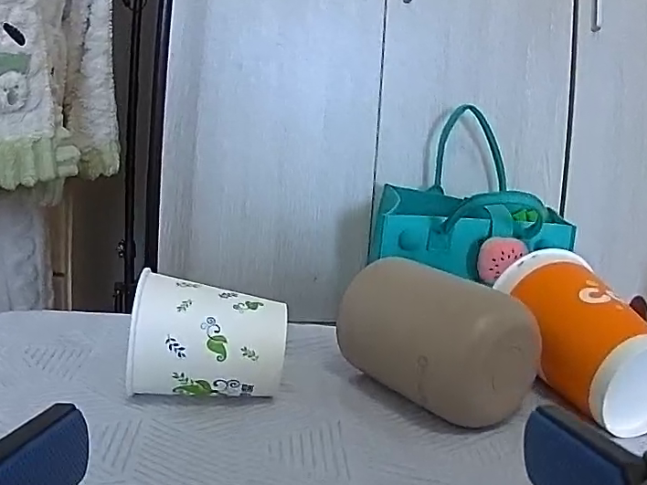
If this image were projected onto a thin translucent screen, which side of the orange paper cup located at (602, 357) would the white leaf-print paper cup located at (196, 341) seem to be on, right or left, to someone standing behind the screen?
Right.
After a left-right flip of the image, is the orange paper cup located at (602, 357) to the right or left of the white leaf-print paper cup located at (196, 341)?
Left.
